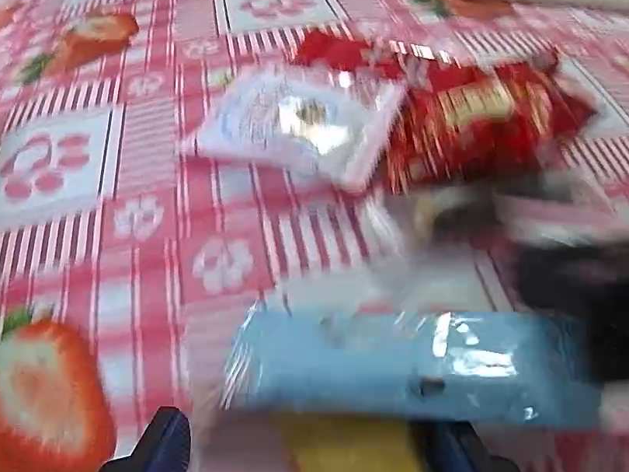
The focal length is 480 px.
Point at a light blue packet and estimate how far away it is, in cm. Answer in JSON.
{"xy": [450, 366], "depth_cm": 9.9}
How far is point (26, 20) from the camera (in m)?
0.29
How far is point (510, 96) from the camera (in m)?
0.14
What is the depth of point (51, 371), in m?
0.13
